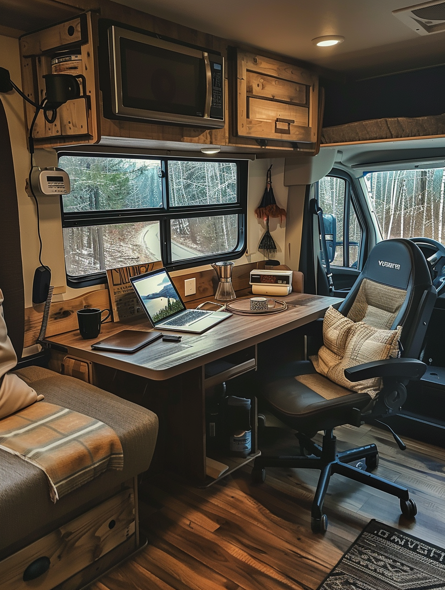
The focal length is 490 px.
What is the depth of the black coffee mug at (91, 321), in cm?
224.4
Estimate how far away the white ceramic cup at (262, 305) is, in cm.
277.1
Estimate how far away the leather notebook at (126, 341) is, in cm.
219.5
